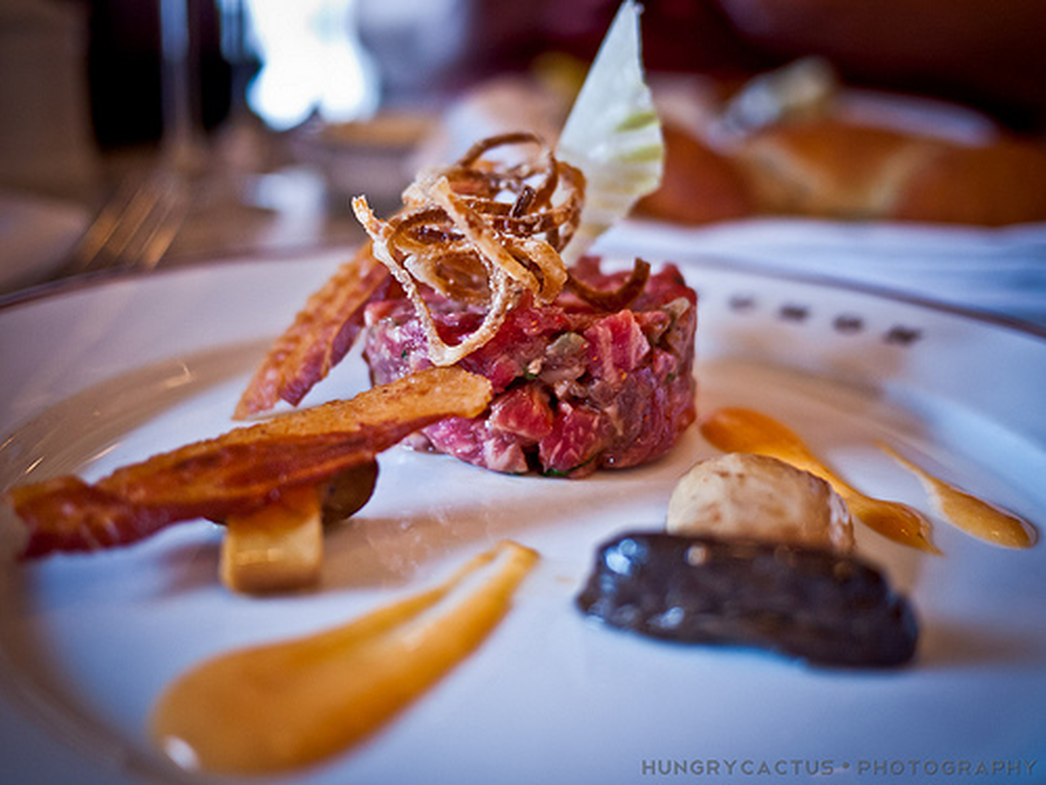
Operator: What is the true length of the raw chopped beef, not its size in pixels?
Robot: 7.2 centimetres
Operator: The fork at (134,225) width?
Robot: 2.8 centimetres
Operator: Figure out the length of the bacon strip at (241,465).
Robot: 9.3 centimetres
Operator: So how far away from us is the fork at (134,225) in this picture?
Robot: 46.0 centimetres
